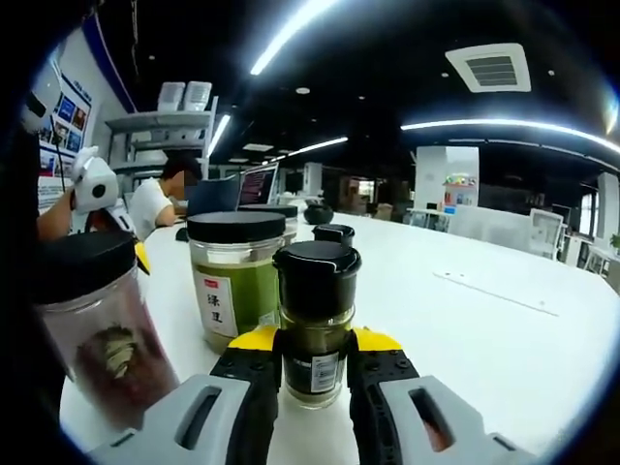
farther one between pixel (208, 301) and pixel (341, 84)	pixel (341, 84)
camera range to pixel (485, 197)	3.33 m
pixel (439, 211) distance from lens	3.30 m
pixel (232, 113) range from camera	3.46 m
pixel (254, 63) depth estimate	1.87 m
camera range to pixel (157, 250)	0.42 m
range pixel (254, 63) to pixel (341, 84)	1.34 m
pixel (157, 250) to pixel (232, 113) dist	4.16 m
